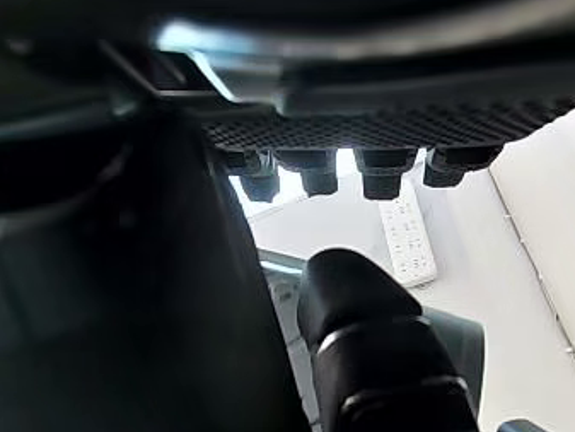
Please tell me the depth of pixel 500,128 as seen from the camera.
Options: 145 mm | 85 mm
85 mm
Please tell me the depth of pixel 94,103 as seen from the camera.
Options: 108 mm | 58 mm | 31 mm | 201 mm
58 mm
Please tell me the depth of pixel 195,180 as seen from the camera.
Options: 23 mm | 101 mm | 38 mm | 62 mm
62 mm
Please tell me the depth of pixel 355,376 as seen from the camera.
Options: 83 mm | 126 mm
83 mm
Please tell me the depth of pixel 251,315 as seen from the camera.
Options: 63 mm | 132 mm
63 mm
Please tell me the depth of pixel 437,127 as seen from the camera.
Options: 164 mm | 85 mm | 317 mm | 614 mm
85 mm
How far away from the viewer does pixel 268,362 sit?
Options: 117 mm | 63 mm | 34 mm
63 mm
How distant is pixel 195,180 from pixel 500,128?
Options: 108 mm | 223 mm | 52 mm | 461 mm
52 mm
